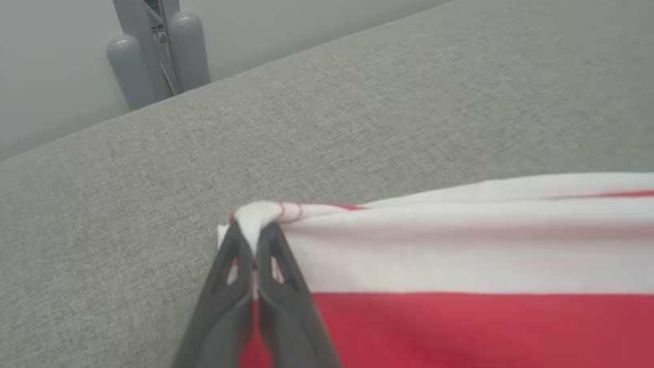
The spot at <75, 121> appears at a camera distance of 46.2 cm.
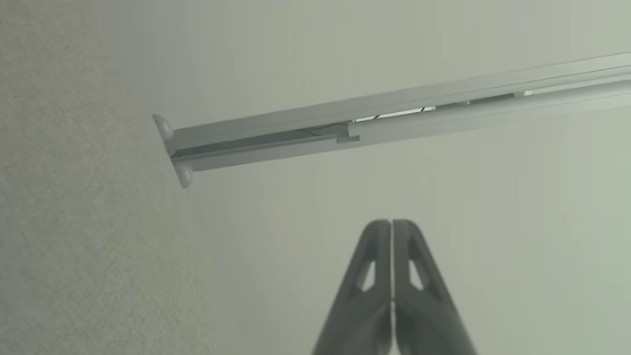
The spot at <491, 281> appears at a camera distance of 77.9 cm.
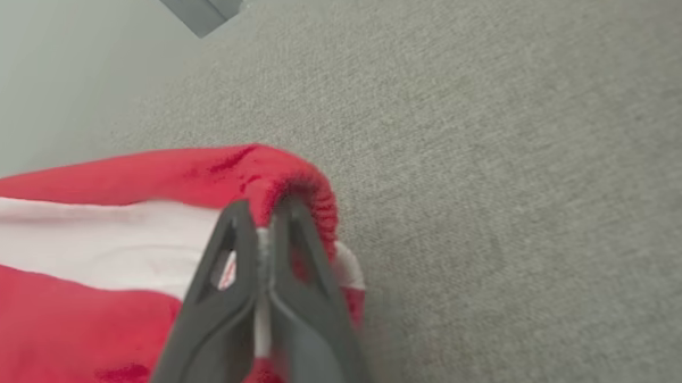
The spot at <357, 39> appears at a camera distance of 22.9 cm.
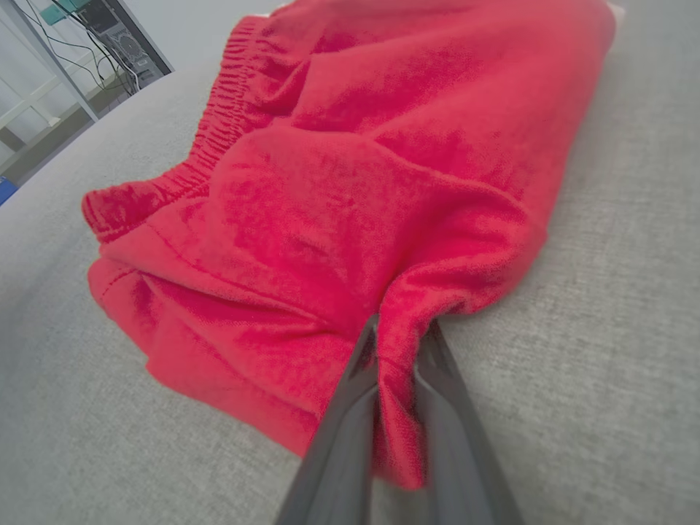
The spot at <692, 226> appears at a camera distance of 8.6 cm.
